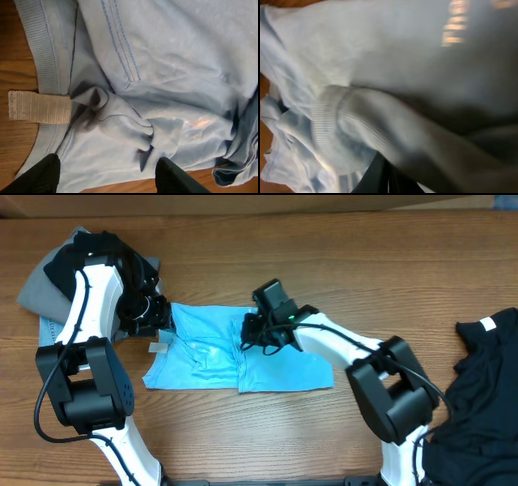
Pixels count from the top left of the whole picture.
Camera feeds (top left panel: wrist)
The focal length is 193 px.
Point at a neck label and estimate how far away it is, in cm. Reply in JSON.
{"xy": [38, 106], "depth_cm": 15.5}
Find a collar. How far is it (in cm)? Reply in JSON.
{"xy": [47, 49], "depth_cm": 13.4}
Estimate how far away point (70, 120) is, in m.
0.169
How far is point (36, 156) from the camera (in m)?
0.182
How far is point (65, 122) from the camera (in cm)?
16.9
